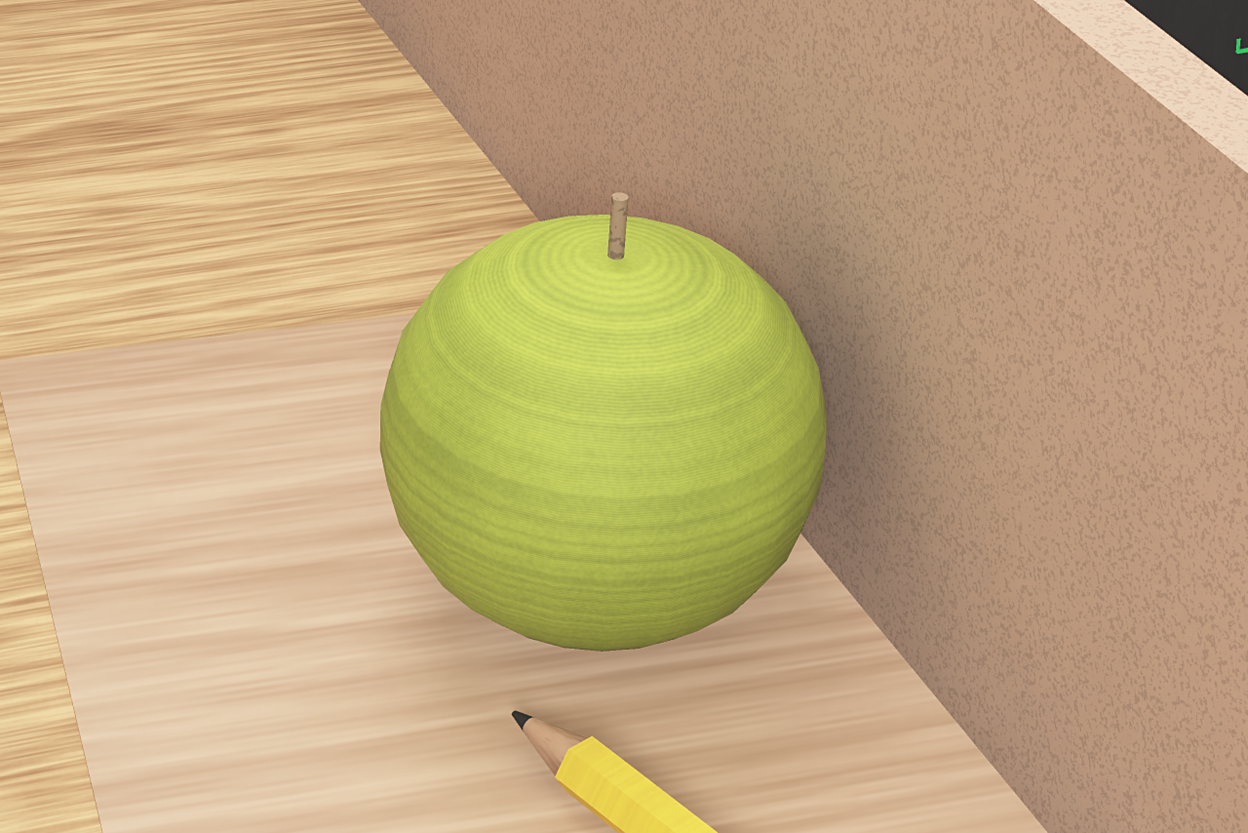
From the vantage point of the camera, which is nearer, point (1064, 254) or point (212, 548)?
point (1064, 254)

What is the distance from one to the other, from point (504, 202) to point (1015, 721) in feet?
0.611

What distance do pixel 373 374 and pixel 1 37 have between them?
0.153 meters

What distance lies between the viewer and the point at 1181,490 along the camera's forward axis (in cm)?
36.9

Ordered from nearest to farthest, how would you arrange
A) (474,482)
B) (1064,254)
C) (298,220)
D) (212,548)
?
(1064,254), (474,482), (212,548), (298,220)

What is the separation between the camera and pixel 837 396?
0.454 metres

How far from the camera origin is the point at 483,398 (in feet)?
1.351

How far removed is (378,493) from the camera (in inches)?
18.84

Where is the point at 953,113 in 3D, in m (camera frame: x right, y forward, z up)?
(0.047, 0.404, 0.043)

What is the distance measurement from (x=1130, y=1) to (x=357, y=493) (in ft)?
0.558

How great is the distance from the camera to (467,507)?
415 millimetres

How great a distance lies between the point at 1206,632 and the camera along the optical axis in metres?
0.370

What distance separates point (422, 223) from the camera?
55.5 cm

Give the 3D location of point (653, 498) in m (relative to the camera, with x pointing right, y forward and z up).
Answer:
(0.004, 0.409, -0.012)

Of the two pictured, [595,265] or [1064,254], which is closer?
[1064,254]

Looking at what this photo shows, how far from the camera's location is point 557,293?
1.366 feet

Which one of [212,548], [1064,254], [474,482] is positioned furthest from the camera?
[212,548]

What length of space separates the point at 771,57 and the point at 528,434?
8.3 centimetres

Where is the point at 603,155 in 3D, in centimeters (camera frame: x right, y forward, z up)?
(-0.4, 52.3, 4.8)

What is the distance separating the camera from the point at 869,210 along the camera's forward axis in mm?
432

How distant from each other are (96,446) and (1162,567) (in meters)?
0.196

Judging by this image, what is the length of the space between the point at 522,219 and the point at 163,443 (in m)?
0.103

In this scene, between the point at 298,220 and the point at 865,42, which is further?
the point at 298,220
